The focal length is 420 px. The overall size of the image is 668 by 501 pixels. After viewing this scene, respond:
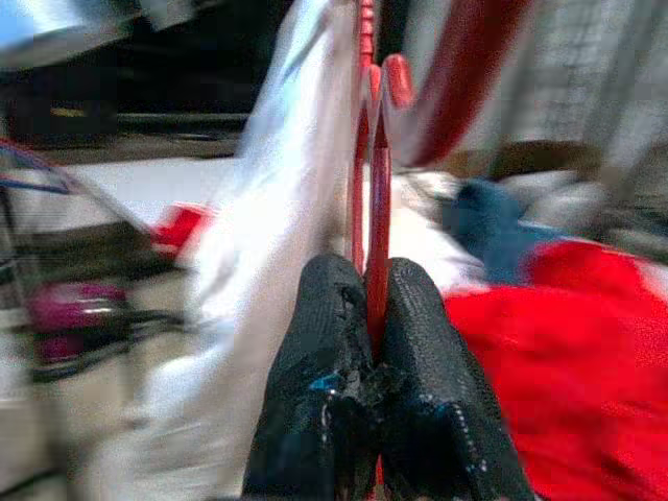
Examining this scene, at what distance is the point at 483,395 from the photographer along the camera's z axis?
61 mm

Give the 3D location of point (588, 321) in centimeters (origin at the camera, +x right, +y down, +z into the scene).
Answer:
(20.2, 6.0, 32.9)

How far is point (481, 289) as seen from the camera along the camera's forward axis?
35.7 centimetres

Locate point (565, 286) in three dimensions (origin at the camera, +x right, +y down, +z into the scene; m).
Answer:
(0.220, 0.039, 0.395)

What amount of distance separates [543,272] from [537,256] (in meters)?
0.021

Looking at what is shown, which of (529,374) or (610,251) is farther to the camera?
(610,251)

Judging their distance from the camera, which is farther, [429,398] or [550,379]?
[550,379]

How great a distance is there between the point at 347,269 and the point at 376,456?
0.034m

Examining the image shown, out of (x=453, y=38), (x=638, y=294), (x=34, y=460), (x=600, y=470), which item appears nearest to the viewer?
(x=453, y=38)

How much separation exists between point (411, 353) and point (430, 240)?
31.9 centimetres

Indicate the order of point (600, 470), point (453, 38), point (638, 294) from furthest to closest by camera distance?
point (638, 294), point (600, 470), point (453, 38)

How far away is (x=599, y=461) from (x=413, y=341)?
293mm

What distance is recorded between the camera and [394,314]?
0.236 ft

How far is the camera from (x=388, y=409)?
0.198ft

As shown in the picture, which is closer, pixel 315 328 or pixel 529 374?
pixel 315 328

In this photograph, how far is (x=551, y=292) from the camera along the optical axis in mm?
352

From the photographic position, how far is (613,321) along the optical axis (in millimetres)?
333

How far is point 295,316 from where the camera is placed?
0.072 metres

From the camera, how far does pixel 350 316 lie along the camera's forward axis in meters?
0.069

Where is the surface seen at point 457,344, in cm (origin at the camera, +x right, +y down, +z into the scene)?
(2.0, 1.6, 6.7)

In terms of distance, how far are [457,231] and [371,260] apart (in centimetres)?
36.6

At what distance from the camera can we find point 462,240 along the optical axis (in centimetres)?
41.8

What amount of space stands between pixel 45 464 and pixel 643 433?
3.317ft
